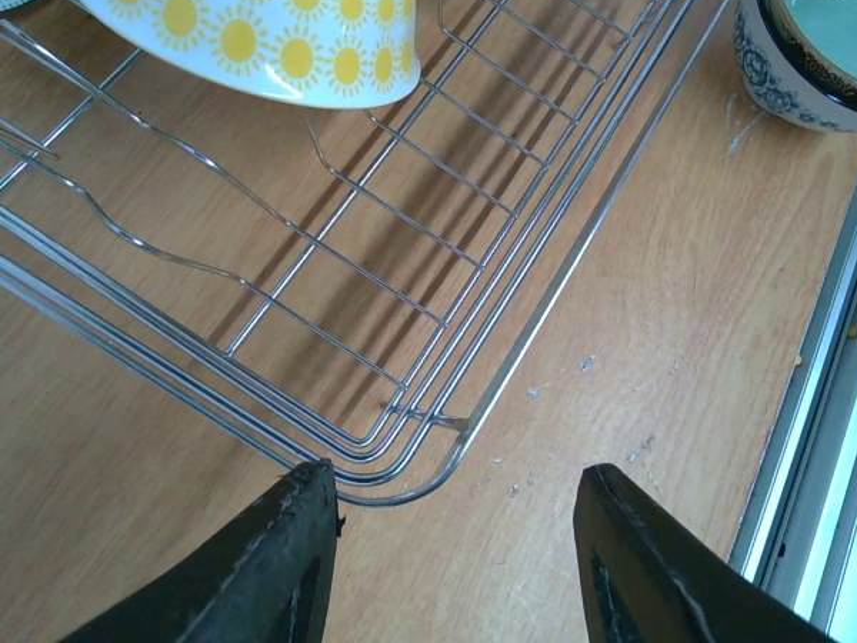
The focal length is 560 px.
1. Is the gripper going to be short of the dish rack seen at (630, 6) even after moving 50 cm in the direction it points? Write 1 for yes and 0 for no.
0
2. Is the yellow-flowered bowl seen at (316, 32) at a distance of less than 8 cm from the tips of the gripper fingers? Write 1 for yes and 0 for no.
0
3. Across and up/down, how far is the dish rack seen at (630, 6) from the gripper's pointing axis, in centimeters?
9.8 right, then 8.3 up
